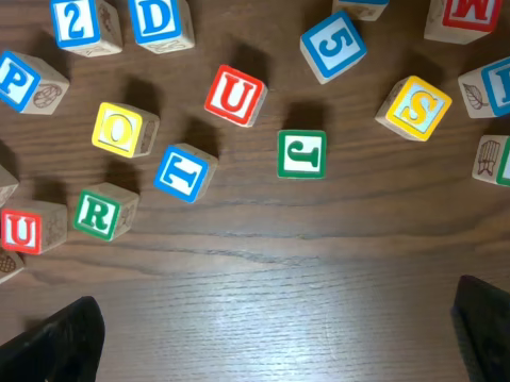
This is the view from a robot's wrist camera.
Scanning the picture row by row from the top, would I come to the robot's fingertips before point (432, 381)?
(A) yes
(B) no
A
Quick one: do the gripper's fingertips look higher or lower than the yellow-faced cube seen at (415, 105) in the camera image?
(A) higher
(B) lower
B
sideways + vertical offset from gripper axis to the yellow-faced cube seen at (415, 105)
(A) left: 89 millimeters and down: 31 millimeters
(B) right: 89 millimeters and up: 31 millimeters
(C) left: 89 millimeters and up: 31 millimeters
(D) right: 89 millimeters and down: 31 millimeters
B
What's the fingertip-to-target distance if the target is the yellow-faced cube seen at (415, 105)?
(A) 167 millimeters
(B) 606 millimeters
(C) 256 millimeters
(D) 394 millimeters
A
